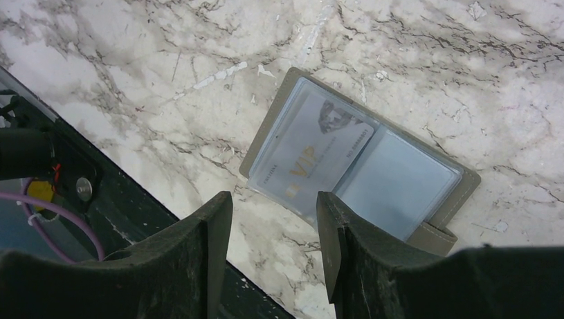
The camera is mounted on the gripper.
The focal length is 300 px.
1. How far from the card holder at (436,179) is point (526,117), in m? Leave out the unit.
0.067
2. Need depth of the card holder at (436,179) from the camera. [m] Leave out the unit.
0.190
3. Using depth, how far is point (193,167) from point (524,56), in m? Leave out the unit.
0.276
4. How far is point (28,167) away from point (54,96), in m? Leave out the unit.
0.097
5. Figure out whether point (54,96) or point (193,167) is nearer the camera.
point (193,167)
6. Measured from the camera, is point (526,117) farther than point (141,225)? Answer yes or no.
No
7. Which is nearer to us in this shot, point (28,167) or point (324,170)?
point (324,170)
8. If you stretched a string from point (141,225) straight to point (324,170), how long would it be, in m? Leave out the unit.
0.234
